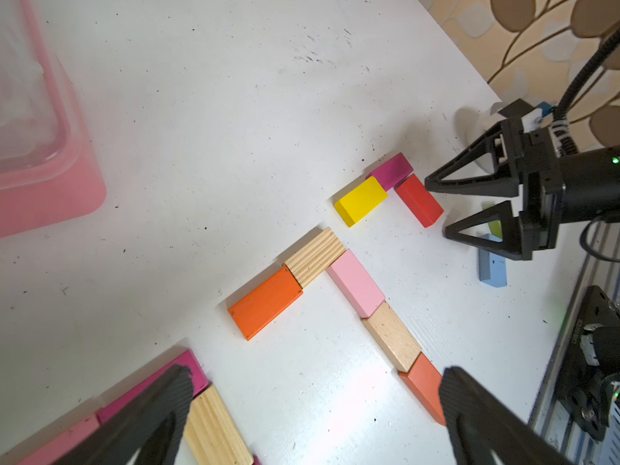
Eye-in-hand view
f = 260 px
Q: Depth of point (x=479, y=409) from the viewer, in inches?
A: 2.8 in
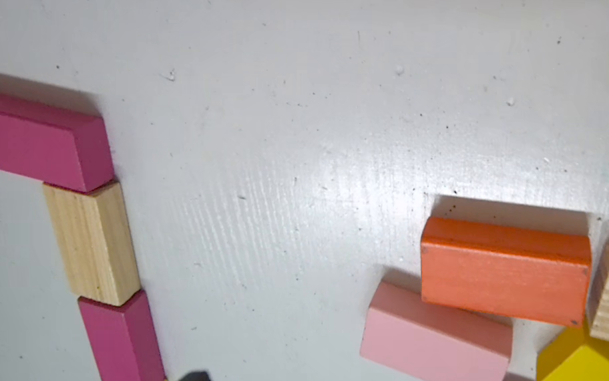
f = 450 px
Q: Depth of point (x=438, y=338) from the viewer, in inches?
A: 6.9 in
